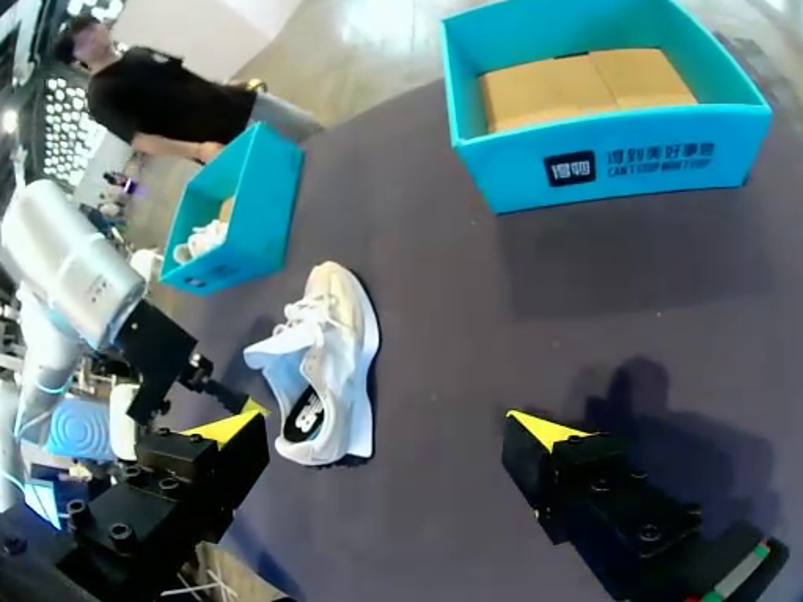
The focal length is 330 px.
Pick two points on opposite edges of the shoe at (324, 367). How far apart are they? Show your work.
Actual size: about 15.0 cm
Edges: (271, 386), (376, 349)
Apparent size = sqrt((376 - 271)^2 + (386 - 349)^2) = 111 px
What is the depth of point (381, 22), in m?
2.37
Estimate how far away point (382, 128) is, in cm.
57.8
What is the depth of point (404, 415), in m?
0.40
